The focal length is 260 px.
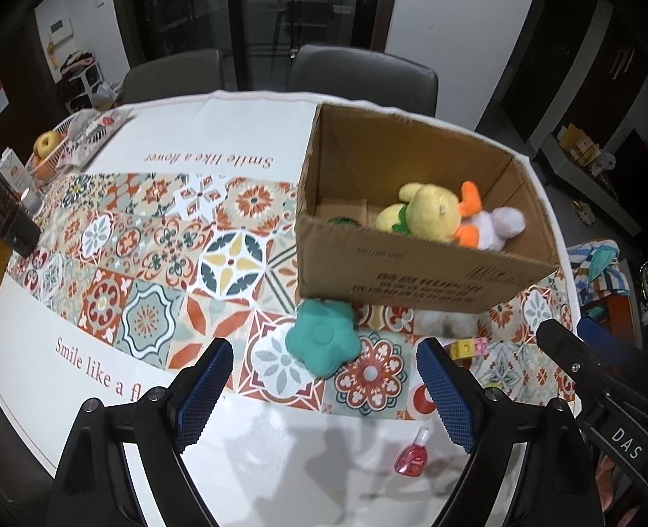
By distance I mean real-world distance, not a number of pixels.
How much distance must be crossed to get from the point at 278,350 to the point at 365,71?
62.6 cm

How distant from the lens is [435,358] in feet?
0.31

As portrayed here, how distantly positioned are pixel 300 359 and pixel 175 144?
0.43 m

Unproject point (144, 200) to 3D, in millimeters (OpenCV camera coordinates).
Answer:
(-278, -98, 326)

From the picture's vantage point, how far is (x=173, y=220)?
0.32 metres

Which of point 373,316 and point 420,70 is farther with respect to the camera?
point 420,70

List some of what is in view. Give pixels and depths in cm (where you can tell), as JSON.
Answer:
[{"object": "open cardboard box", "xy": [412, 280], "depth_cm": 22.1}, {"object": "dark block", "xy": [10, 221]}, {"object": "red nail polish bottle", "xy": [412, 454], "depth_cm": 21.0}, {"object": "green ball", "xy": [343, 221]}, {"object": "apple", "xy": [48, 144]}, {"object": "teal flower-shaped cushion", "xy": [324, 339], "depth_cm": 24.3}]

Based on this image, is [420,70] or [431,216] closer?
[431,216]

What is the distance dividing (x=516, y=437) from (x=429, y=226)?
21.7 centimetres

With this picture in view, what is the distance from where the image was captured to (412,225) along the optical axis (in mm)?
252

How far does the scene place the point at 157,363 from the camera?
9.12 inches

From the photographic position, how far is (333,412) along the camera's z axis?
235mm

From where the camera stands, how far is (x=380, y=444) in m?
0.22

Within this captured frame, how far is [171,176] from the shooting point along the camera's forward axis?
0.35 meters

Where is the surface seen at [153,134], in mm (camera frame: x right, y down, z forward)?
(-352, -268, 406)

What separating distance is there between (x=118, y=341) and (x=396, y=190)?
1.297 feet

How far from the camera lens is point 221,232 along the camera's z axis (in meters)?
0.31

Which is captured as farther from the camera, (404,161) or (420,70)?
(420,70)
